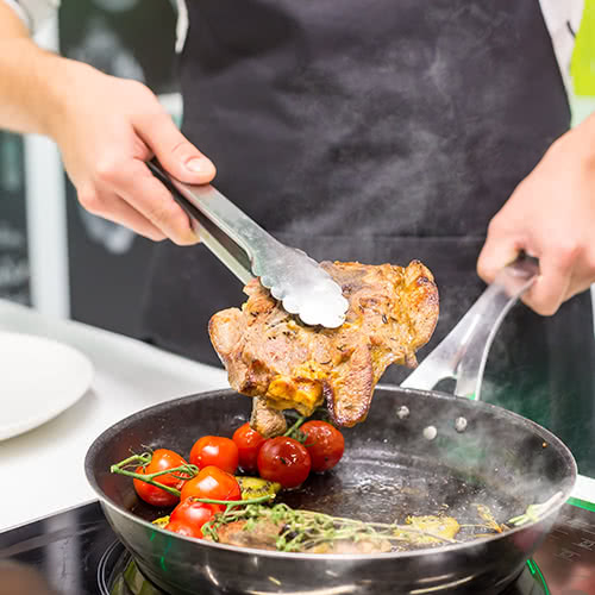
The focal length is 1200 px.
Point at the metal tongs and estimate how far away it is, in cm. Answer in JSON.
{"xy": [260, 252], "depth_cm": 71.5}
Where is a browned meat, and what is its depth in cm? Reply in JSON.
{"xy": [326, 351], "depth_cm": 69.9}
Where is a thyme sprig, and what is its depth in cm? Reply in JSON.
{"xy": [314, 527], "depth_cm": 63.9}
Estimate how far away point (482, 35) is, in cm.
99.1
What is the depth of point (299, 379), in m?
0.69
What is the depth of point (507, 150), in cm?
101.6
